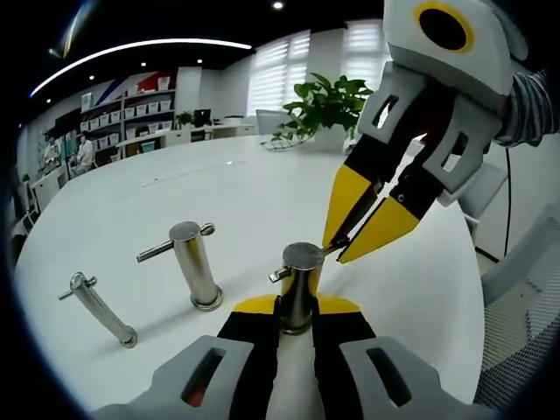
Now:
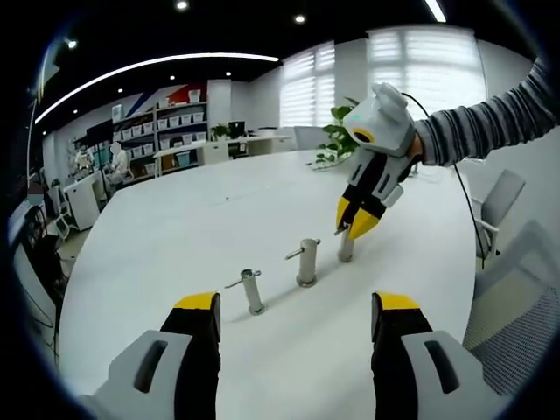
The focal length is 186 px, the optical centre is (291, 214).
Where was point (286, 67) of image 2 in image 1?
[259, 56]
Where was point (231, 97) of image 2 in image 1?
[200, 85]
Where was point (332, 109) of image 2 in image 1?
[296, 86]
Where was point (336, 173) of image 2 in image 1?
[297, 153]
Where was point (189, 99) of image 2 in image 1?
[158, 86]
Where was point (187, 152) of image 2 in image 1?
[152, 142]
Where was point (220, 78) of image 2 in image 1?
[191, 65]
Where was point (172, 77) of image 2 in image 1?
[144, 64]
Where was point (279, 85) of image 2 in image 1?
[250, 73]
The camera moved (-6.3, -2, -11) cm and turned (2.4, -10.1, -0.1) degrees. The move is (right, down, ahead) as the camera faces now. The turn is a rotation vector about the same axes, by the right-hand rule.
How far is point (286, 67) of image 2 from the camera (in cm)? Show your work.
In image 1: (259, 56)
Lens distortion: too large to triangulate
Depth by eye ≈ 347.4 cm
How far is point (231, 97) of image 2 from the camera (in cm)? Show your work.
In image 1: (200, 85)
Lens distortion: too large to triangulate
Depth by eye ≈ 455.5 cm
